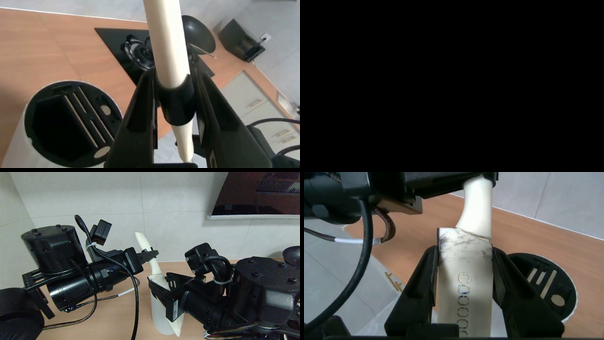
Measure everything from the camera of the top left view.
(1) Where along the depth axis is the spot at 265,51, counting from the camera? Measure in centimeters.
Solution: 184.2 cm
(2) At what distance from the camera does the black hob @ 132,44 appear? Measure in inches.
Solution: 30.4 in
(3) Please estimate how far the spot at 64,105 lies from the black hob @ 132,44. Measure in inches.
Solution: 20.9 in
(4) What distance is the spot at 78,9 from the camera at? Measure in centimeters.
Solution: 76.7 cm
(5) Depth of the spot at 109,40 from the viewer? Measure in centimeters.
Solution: 79.7 cm
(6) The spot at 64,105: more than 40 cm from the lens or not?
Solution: no
